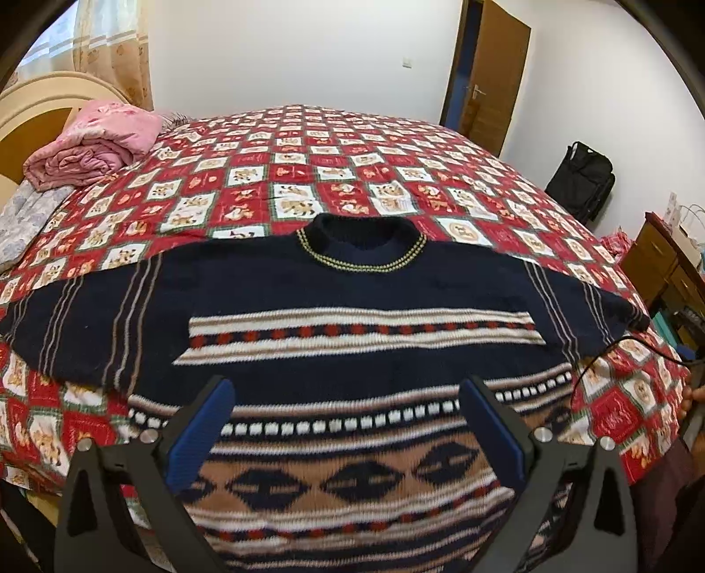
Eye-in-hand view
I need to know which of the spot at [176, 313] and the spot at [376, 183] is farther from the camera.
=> spot at [376, 183]
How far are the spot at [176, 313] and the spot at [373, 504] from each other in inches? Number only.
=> 10.0
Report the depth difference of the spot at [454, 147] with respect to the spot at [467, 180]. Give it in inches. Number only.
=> 10.6
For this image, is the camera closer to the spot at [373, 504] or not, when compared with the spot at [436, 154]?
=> yep
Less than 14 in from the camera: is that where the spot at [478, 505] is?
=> yep
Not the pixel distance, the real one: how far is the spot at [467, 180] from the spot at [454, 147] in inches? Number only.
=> 16.2
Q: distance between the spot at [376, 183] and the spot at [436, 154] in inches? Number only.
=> 15.7
